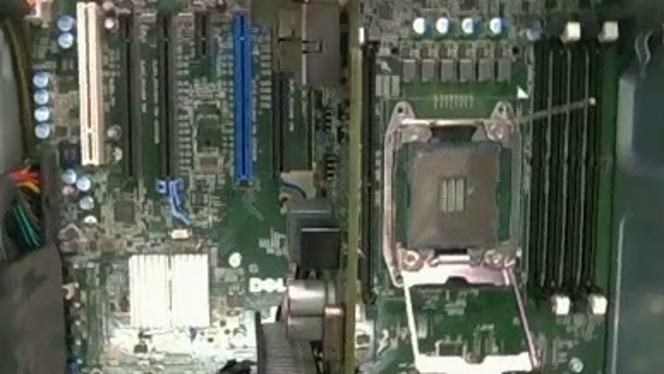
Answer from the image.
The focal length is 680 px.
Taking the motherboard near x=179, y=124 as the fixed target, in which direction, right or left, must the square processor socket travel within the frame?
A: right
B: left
B
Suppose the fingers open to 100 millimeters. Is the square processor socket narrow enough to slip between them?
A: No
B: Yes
B
